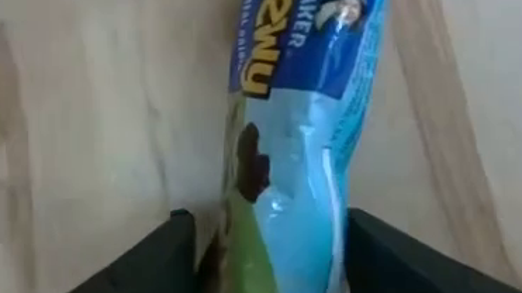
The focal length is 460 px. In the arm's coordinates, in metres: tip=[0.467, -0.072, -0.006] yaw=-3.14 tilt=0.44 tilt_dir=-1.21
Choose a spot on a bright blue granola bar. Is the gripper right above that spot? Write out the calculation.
Bright blue granola bar: at (301, 147)
Spot straight below the gripper: (279, 233)
Gap right in the image ≈ 0.006 m
Gap up in the image ≈ 0.018 m
Image right, in the arm's axes = (cos(yaw), sin(yaw)) = (cos(-3.14), sin(-3.14)) = (-1.000, -0.002)
Image up, in the arm's axes = (-sin(yaw), cos(yaw)) = (0.002, -1.000)
Move = gap right × image right + gap up × image up = 0.006 × (-1.000, -0.002) + 0.018 × (0.002, -1.000) = (-0.006, -0.018) m
Target = tip + move = (0.467, -0.072) + (-0.006, -0.018) = (0.461, -0.090) m
Length of the move = √((-0.006)² + (-0.018)²) = 0.019 m
Lined up (within 0.02 m)? 0.019 < 0.02, so yes
